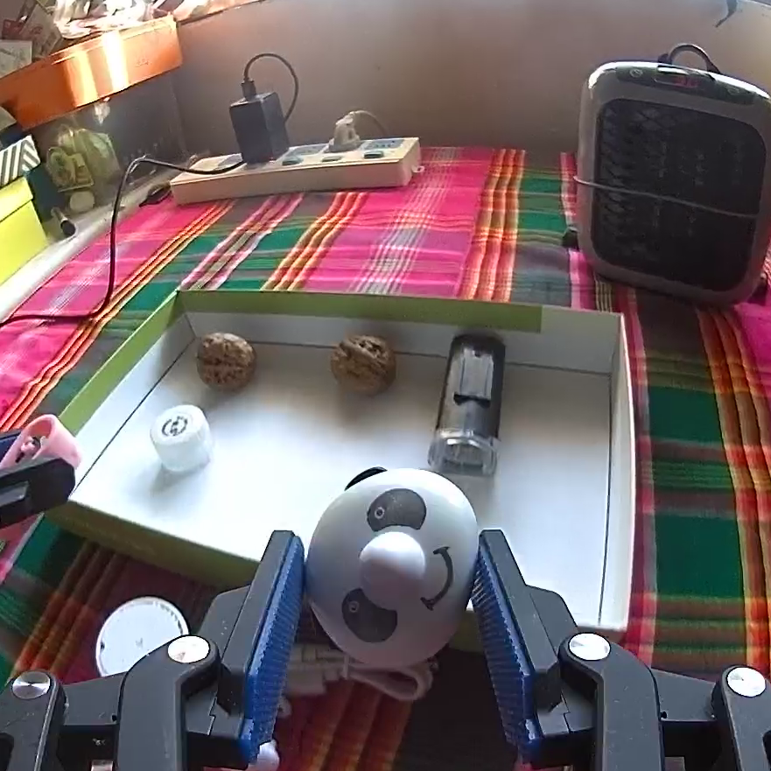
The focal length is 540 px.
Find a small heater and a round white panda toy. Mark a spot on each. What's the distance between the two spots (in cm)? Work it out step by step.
Small heater: at (679, 172), depth ≈ 23.0 cm
Round white panda toy: at (392, 556), depth ≈ 10.5 cm
Difference in the image plane ≈ 21.6 cm
Depth difference = 23.0 - 10.5 = 12.5 cm
Total distance = √(difference in the image plane² + depth difference²) = √(21.6² + 12.5²) = 25.0 cm
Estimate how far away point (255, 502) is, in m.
0.217
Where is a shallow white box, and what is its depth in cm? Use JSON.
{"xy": [295, 437], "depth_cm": 24.1}
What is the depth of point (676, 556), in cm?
17.3
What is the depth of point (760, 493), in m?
0.181
